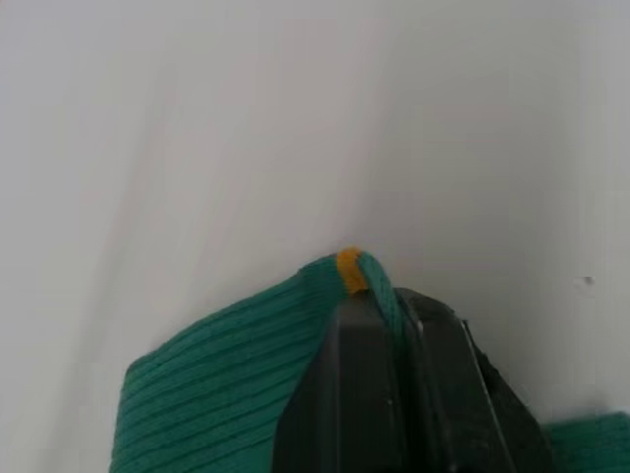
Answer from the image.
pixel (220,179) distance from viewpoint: 13 cm.
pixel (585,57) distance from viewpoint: 11 cm.
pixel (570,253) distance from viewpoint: 10 cm.
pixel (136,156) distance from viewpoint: 15 cm.
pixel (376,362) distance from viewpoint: 7 cm.
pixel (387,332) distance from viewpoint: 8 cm.
